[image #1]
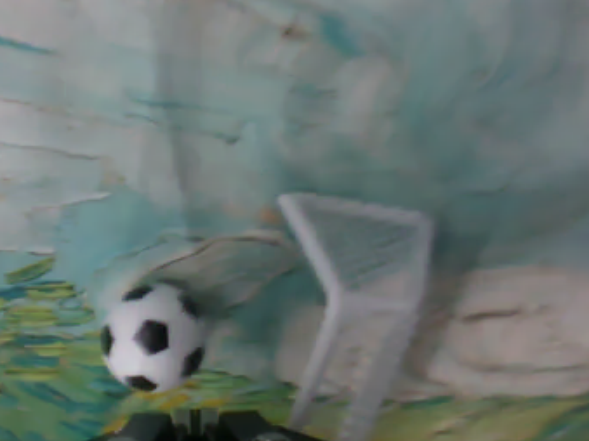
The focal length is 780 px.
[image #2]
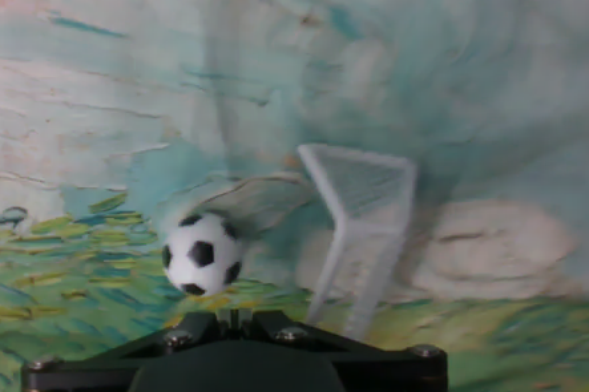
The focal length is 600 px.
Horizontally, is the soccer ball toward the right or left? left
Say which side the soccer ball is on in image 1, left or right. left
